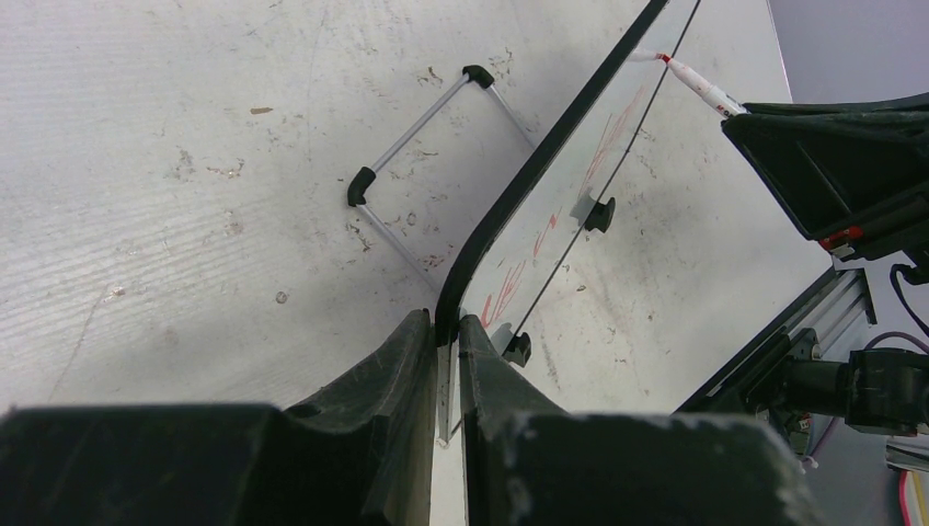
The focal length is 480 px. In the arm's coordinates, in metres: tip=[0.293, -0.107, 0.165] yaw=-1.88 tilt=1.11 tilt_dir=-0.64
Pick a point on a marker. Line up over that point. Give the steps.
Marker: pixel (704, 88)
Spot straight below the gripper: (309, 324)
Error right in the image ≈ 0.181 m
Error up in the image ≈ 0.138 m
Image right, in the arm's axes = (cos(yaw), sin(yaw)) = (cos(-1.88), sin(-1.88)) = (-0.304, -0.953)
Image up, in the arm's axes = (-sin(yaw), cos(yaw)) = (0.953, -0.304)
Move = error right · image right + error up · image up = 0.181 · (-0.304, -0.953) + 0.138 · (0.953, -0.304) = (0.076, -0.214) m
Target = tip + move = (0.293, -0.107) + (0.076, -0.214) = (0.369, -0.321) m
Length of the move = √(0.076² + (-0.214)²) = 0.227 m
Lined up already (within 0.02 m)? 0.227 ≥ 0.02, so no
